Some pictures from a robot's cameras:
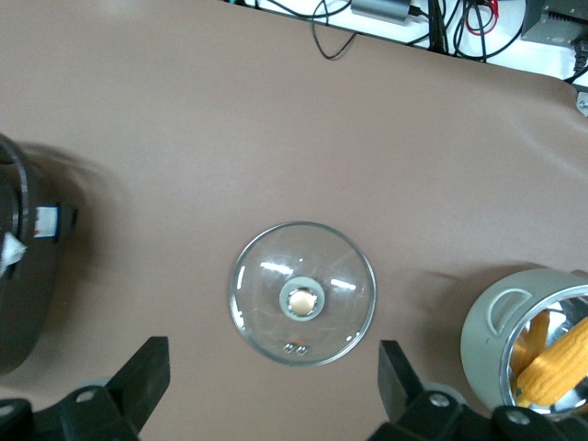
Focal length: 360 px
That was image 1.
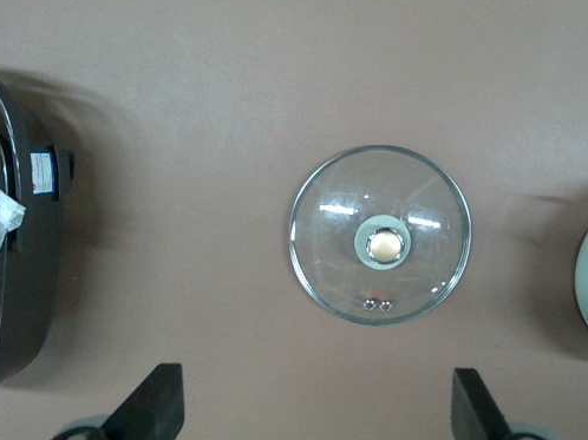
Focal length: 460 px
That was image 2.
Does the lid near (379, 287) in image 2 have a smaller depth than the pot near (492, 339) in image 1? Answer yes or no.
no
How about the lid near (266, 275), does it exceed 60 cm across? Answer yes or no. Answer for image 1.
no
